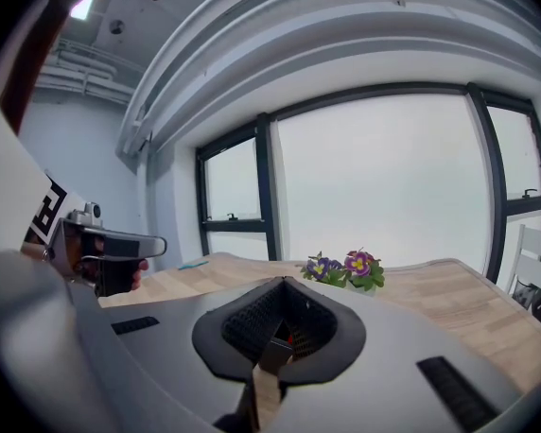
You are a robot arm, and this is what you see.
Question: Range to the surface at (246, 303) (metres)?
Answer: The depth is 0.076 m.

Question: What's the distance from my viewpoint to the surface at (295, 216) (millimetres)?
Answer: 1040 mm.

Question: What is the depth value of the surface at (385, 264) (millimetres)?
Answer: The camera is 736 mm from the surface at (385, 264).

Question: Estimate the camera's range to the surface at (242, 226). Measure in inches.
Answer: About 49.0 in.

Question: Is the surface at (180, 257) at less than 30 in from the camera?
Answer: nope

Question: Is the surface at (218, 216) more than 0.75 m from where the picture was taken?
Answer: yep

